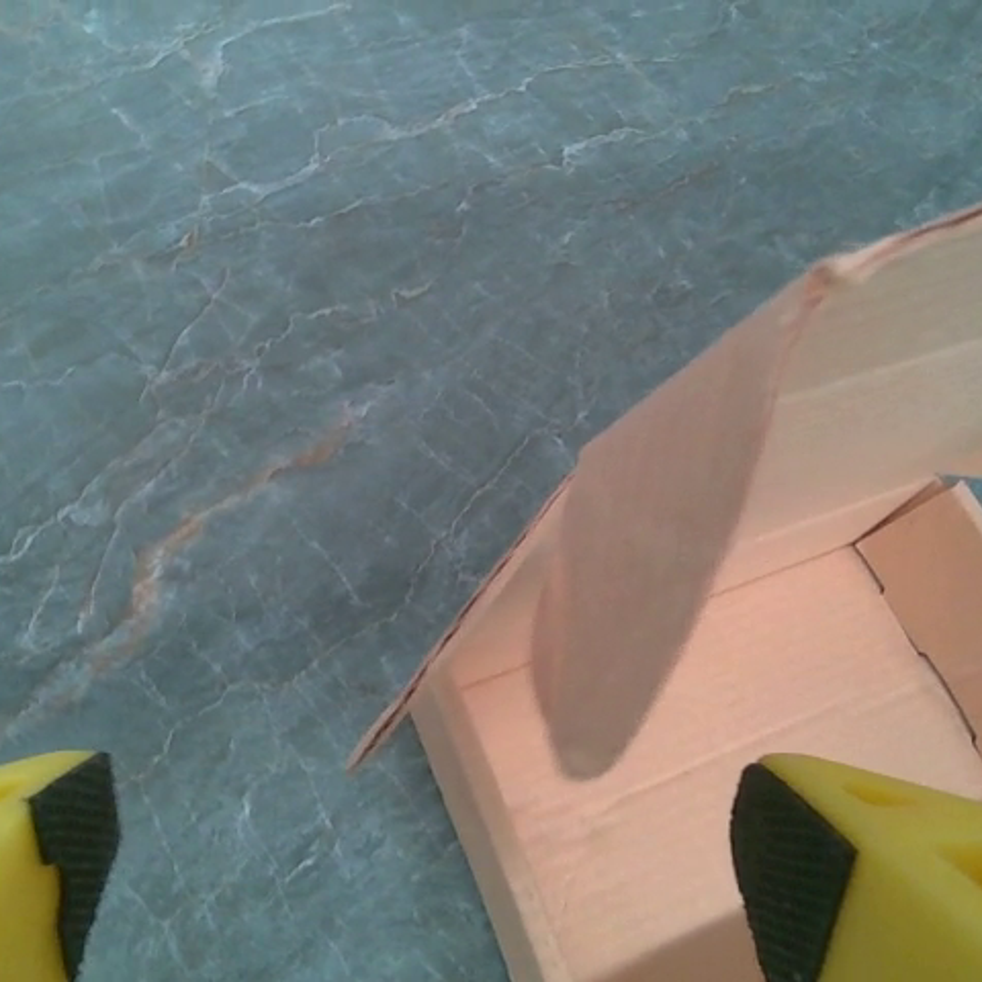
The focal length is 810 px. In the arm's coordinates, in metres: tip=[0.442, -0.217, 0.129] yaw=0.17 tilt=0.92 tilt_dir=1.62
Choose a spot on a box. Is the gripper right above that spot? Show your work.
Box: pixel (751, 573)
Where the gripper would land: (358, 843)
Gap right in the picture ~ 0.110 m
Gap up in the picture ~ 0.070 m
Picture right, in the arm's axes = (cos(yaw), sin(yaw)) = (cos(0.17), sin(0.17)) = (0.986, 0.169)
Picture up, in the arm's axes = (-sin(yaw), cos(yaw)) = (-0.169, 0.986)
Move = gap right * picture right + gap up * picture up = 0.110 * (0.986, 0.169) + 0.070 * (-0.169, 0.986) = (0.097, 0.088) m
Target = tip + move = (0.442, -0.217) + (0.097, 0.088) = (0.539, -0.129) m
Distance to move = sqrt(0.097**2 + 0.088**2) = 0.131 m
Lined up (within 0.02 m)? 0.131 >= 0.02, so no
